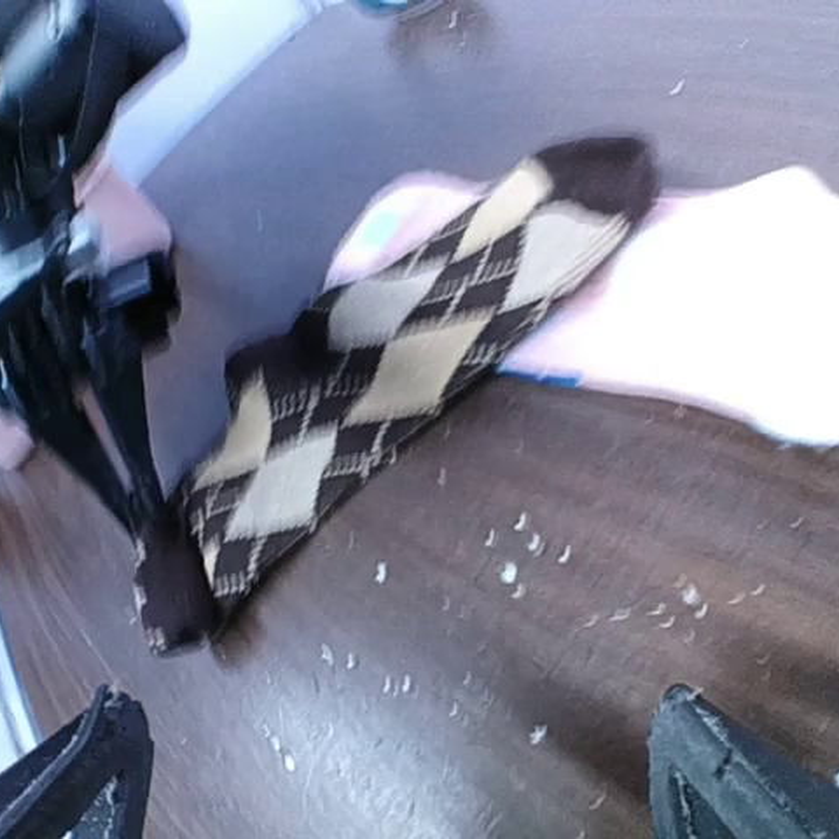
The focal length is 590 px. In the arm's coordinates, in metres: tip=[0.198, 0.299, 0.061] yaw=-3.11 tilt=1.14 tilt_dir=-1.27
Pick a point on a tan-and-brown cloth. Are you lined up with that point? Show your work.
Tan-and-brown cloth: pixel (331, 394)
Spot straight below the gripper: (507, 751)
Gap right in the image ≈ -0.050 m
Gap up in the image ≈ 0.127 m
Image right, in the arm's axes = (cos(yaw), sin(yaw)) = (cos(-3.11), sin(-3.11)) = (-1.000, -0.032)
Image up, in the arm's axes = (-sin(yaw), cos(yaw)) = (0.032, -1.000)
Move = gap right × image right + gap up × image up = -0.050 × (-1.000, -0.032) + 0.127 × (0.032, -1.000) = (0.054, -0.125) m
Goal = tip + move = (0.198, 0.299) + (0.054, -0.125) = (0.252, 0.174) m
Distance to move = √(0.054² + (-0.125)²) = 0.136 m
Lined up (within 0.02 m)? 0.136 ≥ 0.02, so no
